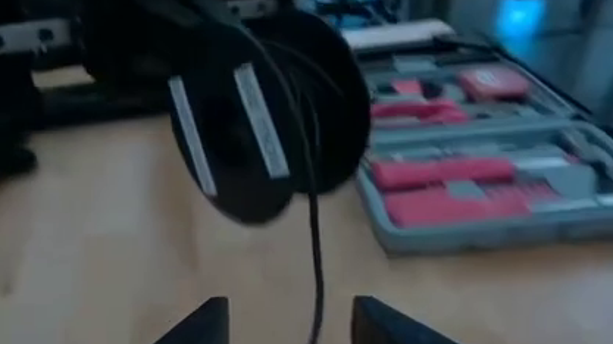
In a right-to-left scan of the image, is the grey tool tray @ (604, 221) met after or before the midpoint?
before
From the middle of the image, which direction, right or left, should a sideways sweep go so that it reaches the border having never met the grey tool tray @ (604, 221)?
left
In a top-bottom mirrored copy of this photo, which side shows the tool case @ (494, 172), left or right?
right
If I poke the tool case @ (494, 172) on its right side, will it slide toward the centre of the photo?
yes
